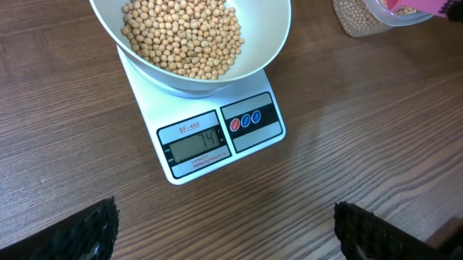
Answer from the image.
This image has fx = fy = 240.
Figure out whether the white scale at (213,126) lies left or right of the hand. Left.
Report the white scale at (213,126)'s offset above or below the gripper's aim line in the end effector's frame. 3.7 centimetres down.
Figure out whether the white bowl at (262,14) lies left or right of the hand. Right.
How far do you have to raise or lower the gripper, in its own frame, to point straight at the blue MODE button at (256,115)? 3.4 centimetres down.
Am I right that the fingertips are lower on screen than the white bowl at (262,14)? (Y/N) Y.
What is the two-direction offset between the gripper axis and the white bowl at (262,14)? 3.2 centimetres right; 7.3 centimetres up.
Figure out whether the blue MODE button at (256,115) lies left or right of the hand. Right.
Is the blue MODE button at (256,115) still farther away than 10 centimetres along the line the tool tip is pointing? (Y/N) Y.
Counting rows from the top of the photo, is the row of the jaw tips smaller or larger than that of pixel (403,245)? Smaller.
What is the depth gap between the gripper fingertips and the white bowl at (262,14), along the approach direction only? 19.9 centimetres.
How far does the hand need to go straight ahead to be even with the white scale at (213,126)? 16.2 centimetres.
